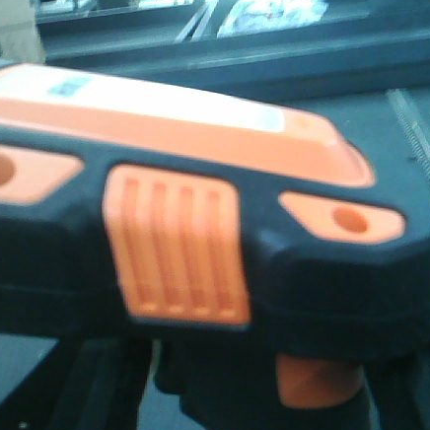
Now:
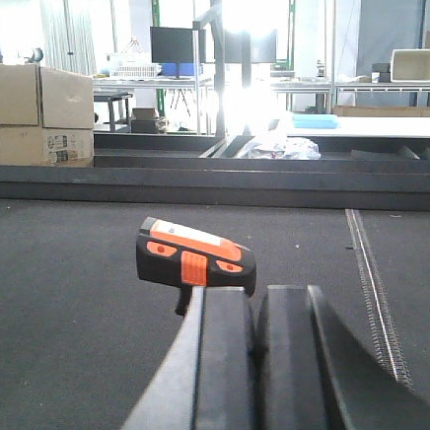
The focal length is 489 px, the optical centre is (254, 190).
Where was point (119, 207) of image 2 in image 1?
hidden
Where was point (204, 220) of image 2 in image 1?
hidden
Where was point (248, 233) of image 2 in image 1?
hidden
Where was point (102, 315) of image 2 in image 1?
hidden
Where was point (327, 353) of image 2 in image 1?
on the gripper
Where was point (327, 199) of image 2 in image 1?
[363, 81]
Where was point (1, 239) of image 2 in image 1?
out of view
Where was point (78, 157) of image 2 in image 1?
hidden
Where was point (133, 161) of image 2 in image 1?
[97, 58]
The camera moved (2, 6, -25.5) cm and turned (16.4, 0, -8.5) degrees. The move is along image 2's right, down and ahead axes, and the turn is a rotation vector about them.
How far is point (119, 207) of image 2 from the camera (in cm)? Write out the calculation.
In image 1: hidden, so can't triangulate
Depth by eye ≈ 105.5 cm
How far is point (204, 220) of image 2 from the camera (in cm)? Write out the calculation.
In image 1: hidden, so can't triangulate
Depth by eye ≈ 96.8 cm
